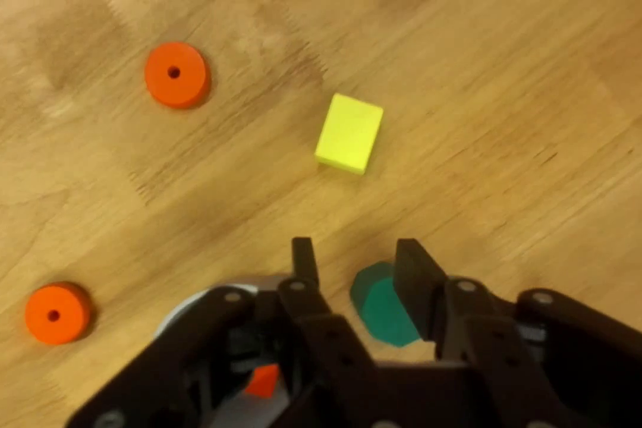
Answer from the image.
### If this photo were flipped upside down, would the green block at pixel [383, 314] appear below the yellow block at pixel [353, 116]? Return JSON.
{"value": "no"}

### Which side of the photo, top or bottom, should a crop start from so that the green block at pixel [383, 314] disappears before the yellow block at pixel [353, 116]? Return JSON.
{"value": "bottom"}

